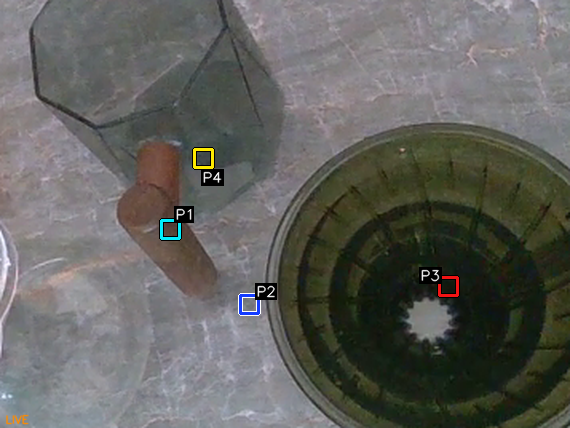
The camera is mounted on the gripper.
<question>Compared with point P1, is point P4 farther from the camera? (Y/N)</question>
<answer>Y</answer>
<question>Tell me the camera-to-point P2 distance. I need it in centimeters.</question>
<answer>29.2 cm from the camera.</answer>
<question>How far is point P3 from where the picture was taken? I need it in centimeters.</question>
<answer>27.4 cm from the camera.</answer>
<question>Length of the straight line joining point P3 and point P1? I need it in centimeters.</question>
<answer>That's roughly 12.5 cm.</answer>
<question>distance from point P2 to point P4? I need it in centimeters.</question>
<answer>Somewhere around 7.4 cm.</answer>
